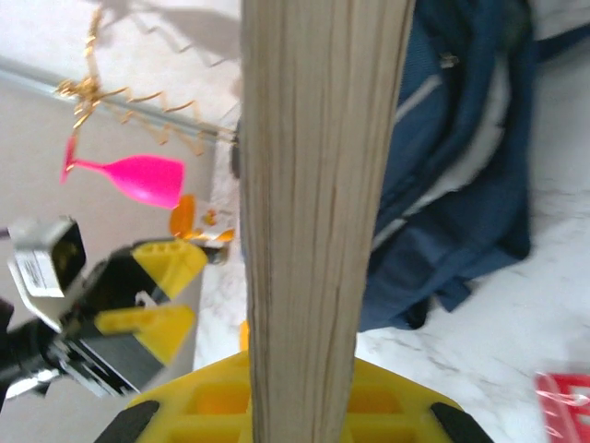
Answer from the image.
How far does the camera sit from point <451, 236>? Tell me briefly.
Around 26.4 cm.
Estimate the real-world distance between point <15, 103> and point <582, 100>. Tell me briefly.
About 95.3 cm apart.
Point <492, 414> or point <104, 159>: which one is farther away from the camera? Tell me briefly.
Point <104, 159> is further.
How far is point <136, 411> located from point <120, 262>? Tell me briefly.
Straight line: 28.9 cm.
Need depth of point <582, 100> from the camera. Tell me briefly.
25.2 cm.
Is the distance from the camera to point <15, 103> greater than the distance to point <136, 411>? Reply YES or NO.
YES.
